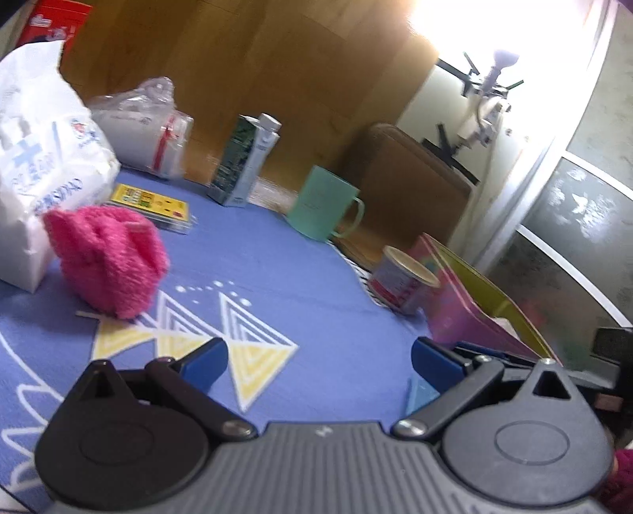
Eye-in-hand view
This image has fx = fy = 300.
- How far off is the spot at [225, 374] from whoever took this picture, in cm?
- 15.6 cm.
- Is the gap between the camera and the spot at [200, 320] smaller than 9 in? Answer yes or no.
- Yes.
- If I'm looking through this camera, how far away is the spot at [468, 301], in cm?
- 32.6 cm.
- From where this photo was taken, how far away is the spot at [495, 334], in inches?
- 12.4 in.
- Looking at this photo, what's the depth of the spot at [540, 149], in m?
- 0.619 m.
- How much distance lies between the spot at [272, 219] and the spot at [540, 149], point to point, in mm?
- 772 mm.
